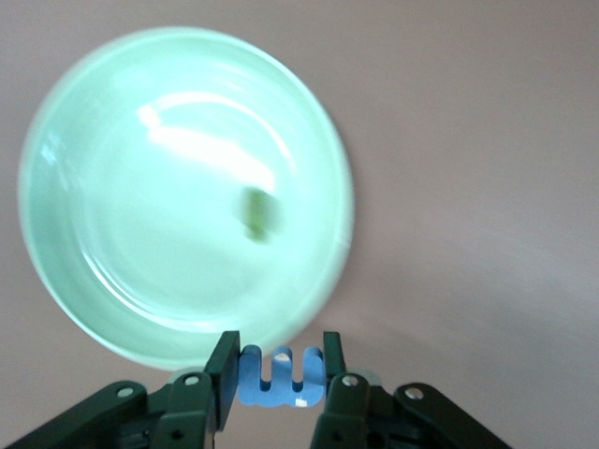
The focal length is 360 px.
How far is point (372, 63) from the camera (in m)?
0.226
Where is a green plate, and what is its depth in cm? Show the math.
Location: (185, 200)
Edge pixels: (22, 230), (346, 161)
Span in the image = √((346 - 22)² + (230 - 161)²) = 331 px
Physical span ≈ 20.2 cm
Distance from the camera = focal length · physical span / span in the image = 360 · 20.2 / 331 = 22.0 cm
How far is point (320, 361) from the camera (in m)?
0.150
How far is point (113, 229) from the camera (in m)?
0.239
